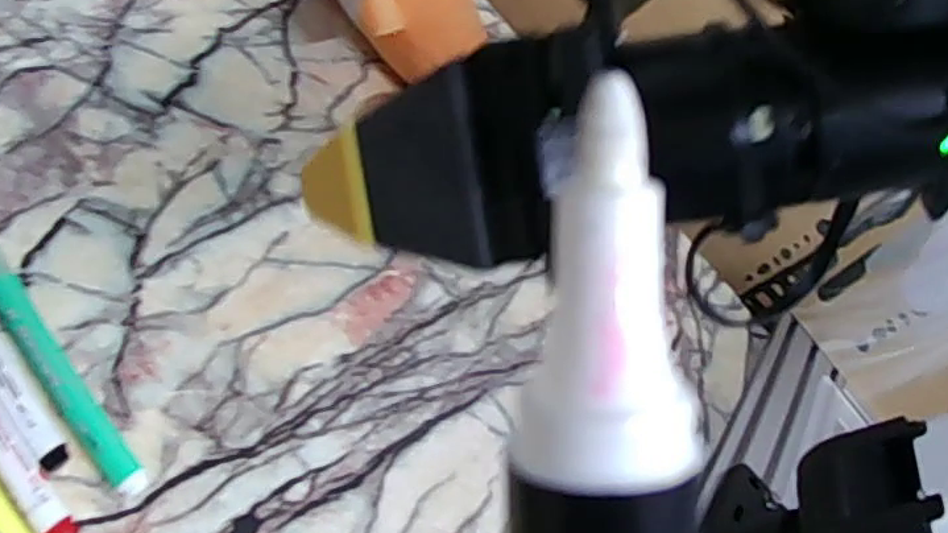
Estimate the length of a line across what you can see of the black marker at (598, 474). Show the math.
Physical span ≈ 1.2 cm
Opposite edges: (510, 474), (698, 474)
Span in the image = 698 − 510 = 188 px
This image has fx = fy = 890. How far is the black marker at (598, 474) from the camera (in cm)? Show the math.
Distance = focal length × physical span / span in the image = 890 × 1.2 / 188 = 5.7 cm
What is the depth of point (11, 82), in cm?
33.7
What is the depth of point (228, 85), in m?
0.443
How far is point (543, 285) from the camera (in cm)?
53.4
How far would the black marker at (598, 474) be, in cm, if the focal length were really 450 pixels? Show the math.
Distance = focal length × physical span / span in the image = 450 × 1.2 / 188 = 2.9 cm
